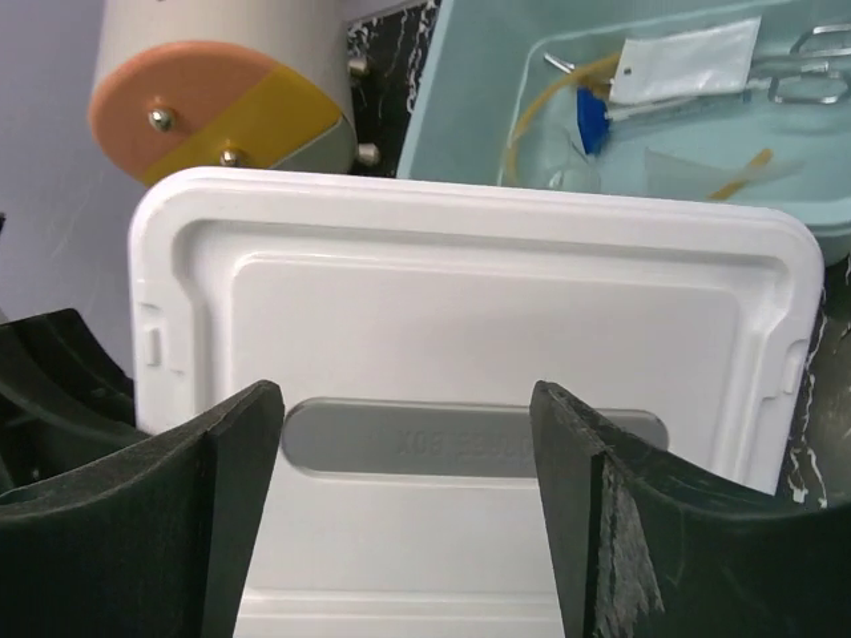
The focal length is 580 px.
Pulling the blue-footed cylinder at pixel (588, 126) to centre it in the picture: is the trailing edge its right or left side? right
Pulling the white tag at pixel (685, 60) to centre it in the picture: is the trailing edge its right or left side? right
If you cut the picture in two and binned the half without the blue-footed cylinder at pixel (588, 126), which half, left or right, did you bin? left
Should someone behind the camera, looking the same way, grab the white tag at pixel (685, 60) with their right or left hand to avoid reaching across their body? right
